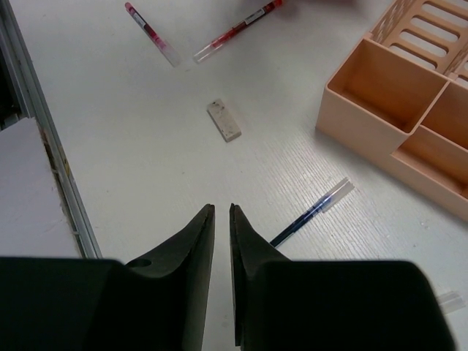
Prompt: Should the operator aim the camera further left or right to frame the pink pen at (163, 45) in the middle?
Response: Left.

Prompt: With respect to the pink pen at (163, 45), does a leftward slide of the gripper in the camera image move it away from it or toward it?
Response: Toward it.

